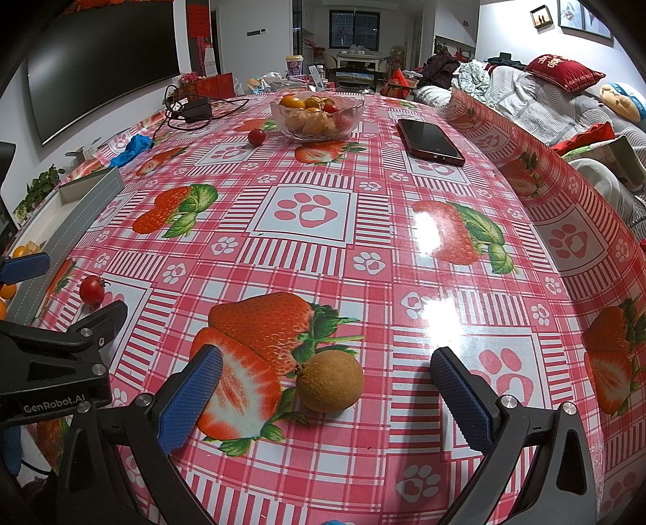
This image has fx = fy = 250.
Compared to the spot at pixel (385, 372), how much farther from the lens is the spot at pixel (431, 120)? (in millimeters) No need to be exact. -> 292
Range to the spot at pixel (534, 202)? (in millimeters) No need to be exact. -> 200
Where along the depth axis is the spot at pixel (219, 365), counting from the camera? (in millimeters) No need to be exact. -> 103
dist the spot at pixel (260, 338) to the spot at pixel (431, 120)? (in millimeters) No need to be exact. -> 510
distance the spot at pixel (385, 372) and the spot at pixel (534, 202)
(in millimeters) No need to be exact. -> 261
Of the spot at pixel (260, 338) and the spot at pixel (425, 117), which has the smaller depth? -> spot at pixel (260, 338)
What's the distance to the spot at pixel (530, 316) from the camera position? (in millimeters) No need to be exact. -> 124
